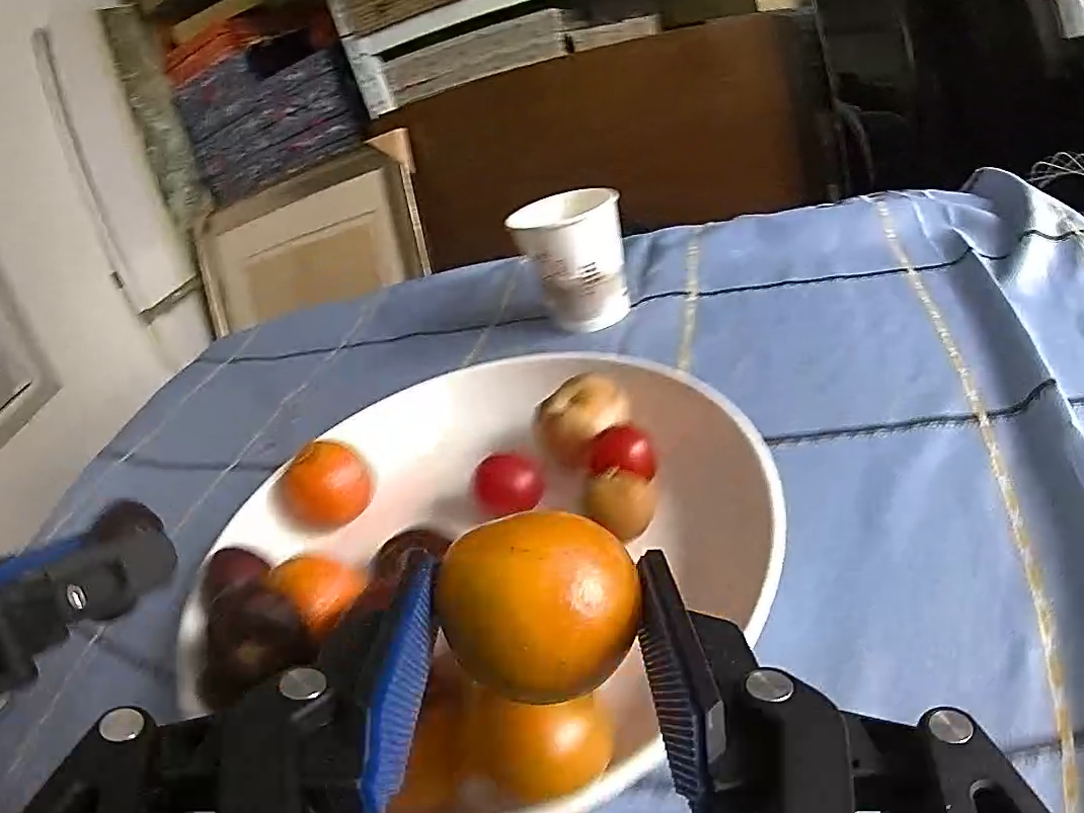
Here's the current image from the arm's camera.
With fake shallow focus locked on the nearest part of the scene, which of the orange fruit seen at (537, 594) or the red fruit seen at (510, 485) would look crisper? Answer: the orange fruit
If the camera's view of one object were obstructed by the other after lining them up, which would be getting obstructed, the red fruit seen at (510, 485) or the orange fruit seen at (537, 594)? Answer: the red fruit
